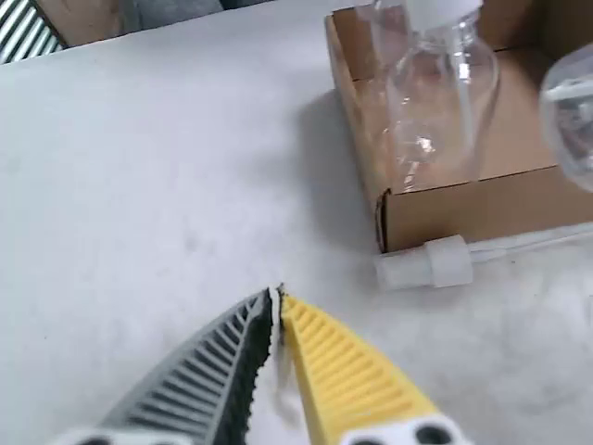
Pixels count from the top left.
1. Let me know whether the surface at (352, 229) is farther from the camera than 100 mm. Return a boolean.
true
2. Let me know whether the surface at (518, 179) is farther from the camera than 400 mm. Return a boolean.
false
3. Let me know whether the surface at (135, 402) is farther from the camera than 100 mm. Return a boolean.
false
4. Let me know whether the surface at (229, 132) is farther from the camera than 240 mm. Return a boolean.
true
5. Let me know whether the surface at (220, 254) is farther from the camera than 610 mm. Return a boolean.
false
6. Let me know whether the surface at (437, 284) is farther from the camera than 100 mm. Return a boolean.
true
